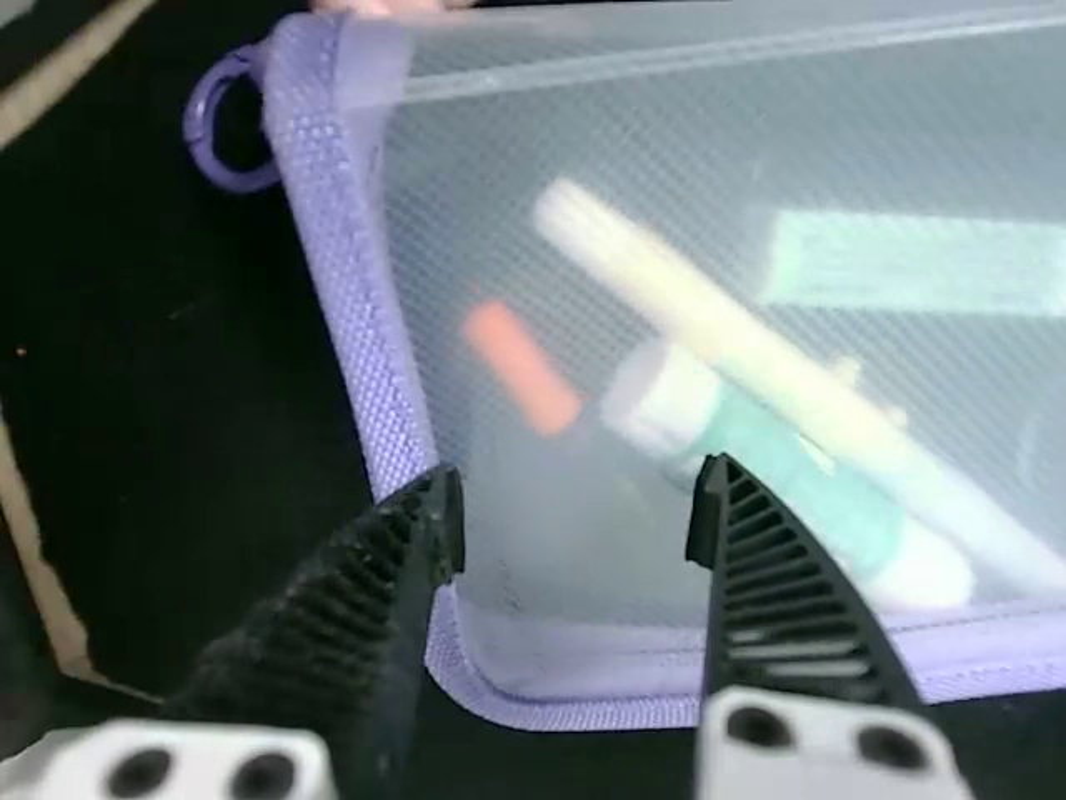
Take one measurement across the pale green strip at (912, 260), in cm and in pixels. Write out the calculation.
Actual size ≈ 1.8 cm
Edges: (910, 312), (915, 215)
Apparent size = √((915 − 910)² + (312 − 215)²) = 97 px
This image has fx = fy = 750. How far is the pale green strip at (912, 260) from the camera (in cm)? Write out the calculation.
Distance from the camera = focal length × actual size ÷ apparent size = 750 × 1.8 ÷ 97 = 13.9 cm
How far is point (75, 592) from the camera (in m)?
0.16
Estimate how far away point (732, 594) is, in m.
0.10
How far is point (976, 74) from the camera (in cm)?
13.3
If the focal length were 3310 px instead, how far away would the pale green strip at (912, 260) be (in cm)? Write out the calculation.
Distance from the camera = focal length × actual size ÷ apparent size = 3310 × 1.8 ÷ 97 = 61.4 cm
